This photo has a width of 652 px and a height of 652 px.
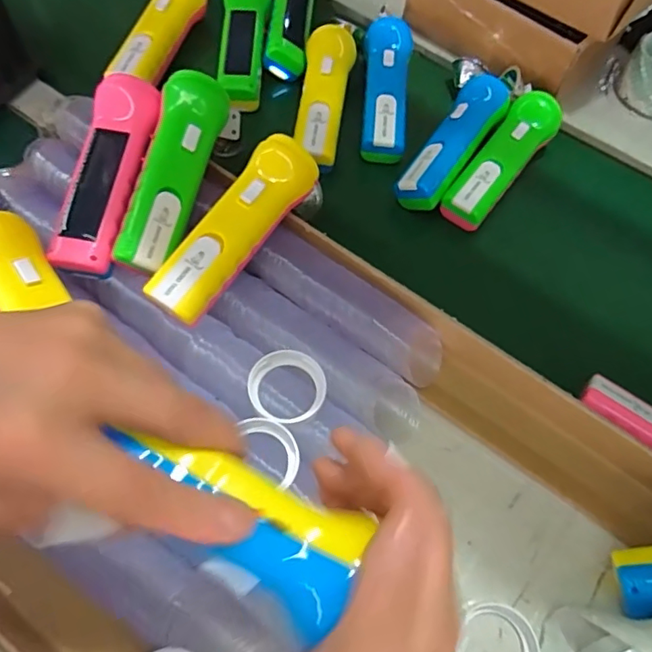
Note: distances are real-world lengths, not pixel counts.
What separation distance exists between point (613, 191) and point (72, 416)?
561 mm

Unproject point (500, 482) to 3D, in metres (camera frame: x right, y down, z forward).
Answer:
(0.129, 0.115, 0.387)

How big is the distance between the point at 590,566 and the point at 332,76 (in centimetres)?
48.2

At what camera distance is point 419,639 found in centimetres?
16.6

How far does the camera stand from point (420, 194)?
484mm

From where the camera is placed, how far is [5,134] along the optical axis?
528 mm

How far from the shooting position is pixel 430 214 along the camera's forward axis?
1.795ft

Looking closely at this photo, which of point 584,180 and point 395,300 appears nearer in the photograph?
point 395,300

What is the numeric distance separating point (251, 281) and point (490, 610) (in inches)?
11.40

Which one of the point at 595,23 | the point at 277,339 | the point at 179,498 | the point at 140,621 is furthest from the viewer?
the point at 595,23

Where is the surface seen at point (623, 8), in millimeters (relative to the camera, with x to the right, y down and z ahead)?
(276, -294, 490)

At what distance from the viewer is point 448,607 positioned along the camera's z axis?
17.3 cm

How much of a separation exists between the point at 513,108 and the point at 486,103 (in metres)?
0.037

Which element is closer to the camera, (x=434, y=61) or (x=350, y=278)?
(x=350, y=278)

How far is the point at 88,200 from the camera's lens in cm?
40.5

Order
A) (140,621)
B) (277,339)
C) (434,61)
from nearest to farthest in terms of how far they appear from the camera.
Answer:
(140,621)
(277,339)
(434,61)

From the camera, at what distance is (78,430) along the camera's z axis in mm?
168

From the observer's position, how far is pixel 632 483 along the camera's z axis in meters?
0.387

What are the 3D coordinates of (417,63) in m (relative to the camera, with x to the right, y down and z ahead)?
(0.109, -0.311, 0.631)

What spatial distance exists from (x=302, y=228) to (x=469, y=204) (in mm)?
161

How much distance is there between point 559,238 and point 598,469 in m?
0.252

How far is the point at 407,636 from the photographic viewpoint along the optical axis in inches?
6.51

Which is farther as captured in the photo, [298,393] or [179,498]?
[298,393]
